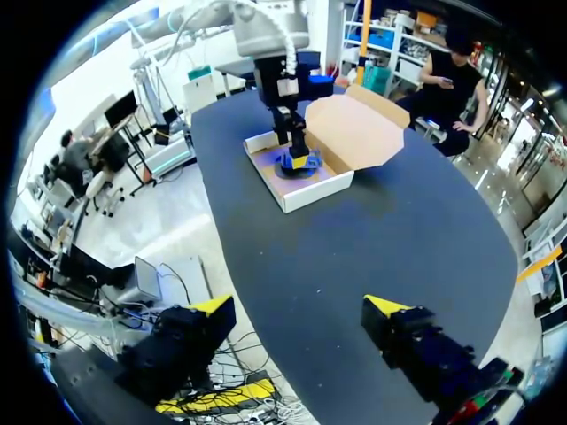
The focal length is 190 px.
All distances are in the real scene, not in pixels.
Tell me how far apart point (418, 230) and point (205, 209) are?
1.341 metres

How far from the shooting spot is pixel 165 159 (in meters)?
1.309

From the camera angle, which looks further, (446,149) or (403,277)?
(446,149)

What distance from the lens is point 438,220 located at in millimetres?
312

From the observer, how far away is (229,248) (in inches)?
11.17

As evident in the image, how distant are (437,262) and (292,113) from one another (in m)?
0.348

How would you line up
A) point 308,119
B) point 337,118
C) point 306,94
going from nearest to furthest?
1. point 306,94
2. point 337,118
3. point 308,119

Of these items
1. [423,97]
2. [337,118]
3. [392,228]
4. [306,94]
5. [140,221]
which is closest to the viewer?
[306,94]

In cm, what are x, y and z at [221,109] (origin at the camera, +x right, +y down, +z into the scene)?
(-29.3, -45.8, 57.0)

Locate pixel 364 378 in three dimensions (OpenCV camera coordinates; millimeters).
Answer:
(94, 210, 181)

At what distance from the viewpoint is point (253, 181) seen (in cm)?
35.8

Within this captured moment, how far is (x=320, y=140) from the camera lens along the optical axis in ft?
1.204

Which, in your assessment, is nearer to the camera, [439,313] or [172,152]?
[439,313]

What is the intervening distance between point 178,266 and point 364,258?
1.062 metres

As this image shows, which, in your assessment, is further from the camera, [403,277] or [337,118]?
[337,118]

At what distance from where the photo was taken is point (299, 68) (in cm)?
18.0

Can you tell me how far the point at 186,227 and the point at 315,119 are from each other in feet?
3.942

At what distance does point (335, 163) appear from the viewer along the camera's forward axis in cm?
35.5

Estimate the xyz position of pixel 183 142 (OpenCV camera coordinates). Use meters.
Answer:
(-0.997, -0.756, 1.295)

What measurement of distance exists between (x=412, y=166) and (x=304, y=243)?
359 mm

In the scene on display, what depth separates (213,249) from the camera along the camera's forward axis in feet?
3.631

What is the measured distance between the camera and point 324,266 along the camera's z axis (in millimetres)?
268

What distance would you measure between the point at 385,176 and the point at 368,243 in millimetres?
182
